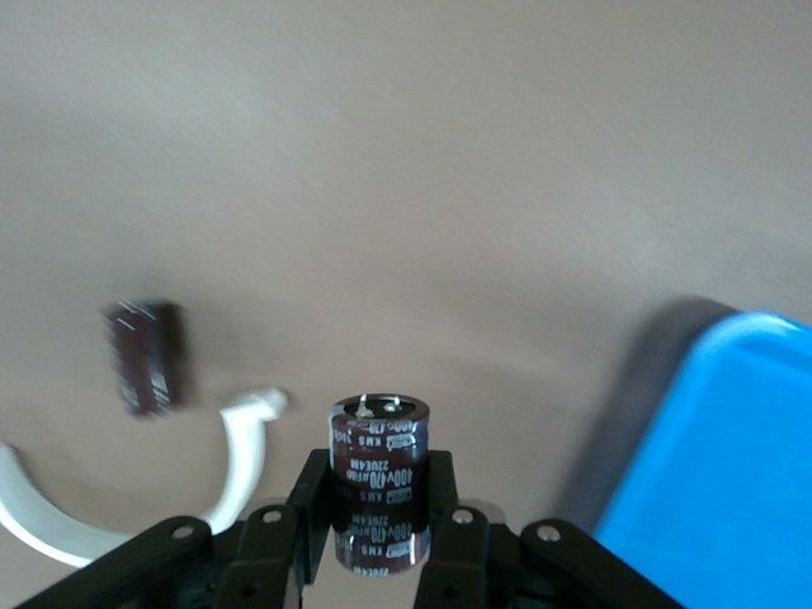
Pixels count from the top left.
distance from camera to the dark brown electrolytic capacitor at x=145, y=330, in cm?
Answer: Close to 26.4 cm.
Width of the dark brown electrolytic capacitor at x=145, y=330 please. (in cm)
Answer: 3.7 cm, roughly.
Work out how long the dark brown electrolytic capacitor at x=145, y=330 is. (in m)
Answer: About 0.062 m, I think.
